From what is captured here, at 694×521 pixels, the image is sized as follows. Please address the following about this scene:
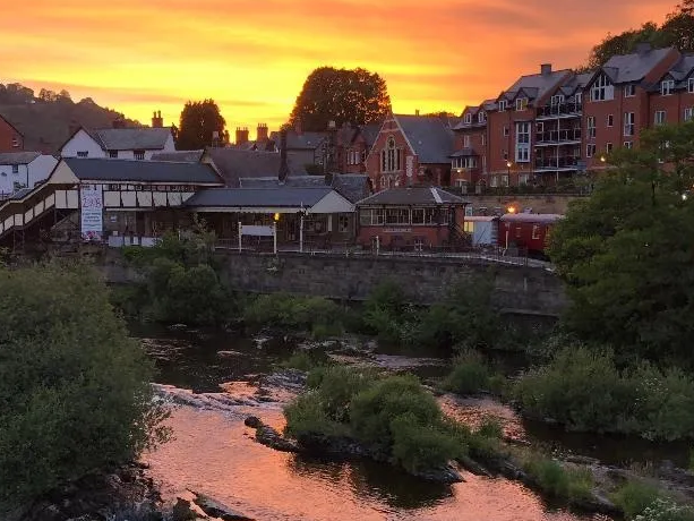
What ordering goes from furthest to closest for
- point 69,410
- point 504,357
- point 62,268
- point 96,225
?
point 96,225 → point 504,357 → point 62,268 → point 69,410

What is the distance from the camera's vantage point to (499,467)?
84.8 ft

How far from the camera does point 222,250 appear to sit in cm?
5839

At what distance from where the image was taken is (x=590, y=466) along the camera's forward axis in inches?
1034

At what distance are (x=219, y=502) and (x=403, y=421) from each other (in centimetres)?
635

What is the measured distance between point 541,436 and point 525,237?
26.7 m

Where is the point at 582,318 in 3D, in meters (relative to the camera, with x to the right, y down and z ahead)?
(9.85, 2.50, 39.24)

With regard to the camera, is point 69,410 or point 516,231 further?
point 516,231

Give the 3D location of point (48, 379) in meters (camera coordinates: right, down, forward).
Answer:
(-7.51, 2.99, 22.04)

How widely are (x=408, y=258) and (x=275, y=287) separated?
9.64 metres

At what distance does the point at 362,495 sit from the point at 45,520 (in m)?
8.06

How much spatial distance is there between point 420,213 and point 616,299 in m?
24.3

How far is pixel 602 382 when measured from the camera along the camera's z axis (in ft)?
100

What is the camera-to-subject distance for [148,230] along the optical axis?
69.1 metres

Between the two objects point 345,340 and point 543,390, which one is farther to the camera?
point 345,340

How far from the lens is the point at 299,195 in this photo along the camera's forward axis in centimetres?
6413

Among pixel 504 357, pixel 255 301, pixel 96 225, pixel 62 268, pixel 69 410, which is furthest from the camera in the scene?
pixel 96 225

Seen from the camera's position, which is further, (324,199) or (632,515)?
(324,199)

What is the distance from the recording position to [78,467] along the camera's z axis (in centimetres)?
2151

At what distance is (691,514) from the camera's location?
20936mm

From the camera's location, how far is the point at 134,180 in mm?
66818

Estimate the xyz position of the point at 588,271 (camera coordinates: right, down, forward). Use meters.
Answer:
(9.74, 0.48, 38.07)

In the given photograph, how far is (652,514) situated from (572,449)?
703 cm
